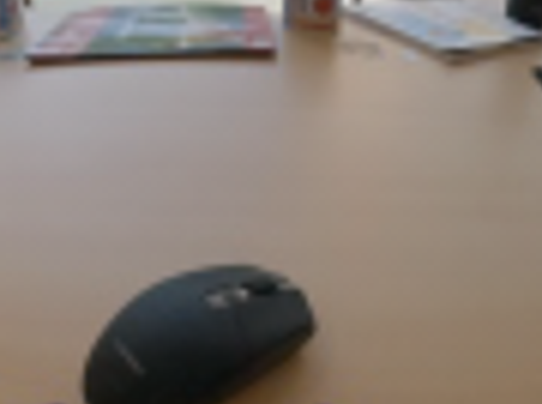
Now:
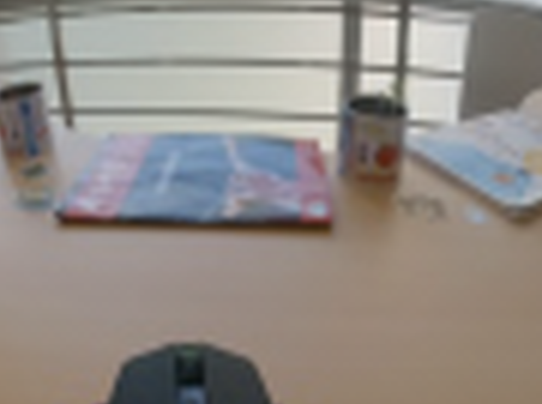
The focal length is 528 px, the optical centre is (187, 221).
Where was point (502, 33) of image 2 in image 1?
out of view
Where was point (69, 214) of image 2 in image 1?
[37, 54]
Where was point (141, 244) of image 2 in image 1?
[102, 72]
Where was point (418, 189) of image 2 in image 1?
[357, 38]
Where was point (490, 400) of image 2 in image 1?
[425, 168]
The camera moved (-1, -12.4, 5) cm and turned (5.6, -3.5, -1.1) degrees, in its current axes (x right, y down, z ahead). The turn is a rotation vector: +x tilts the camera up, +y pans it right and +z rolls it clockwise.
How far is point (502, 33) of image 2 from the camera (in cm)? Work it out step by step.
In image 1: out of view, so can't triangulate
Depth by eye ≈ 125.2 cm
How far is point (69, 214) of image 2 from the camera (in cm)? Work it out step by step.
In image 1: (37, 54)
Lens distortion: too large to triangulate
Depth by eye ≈ 53.5 cm
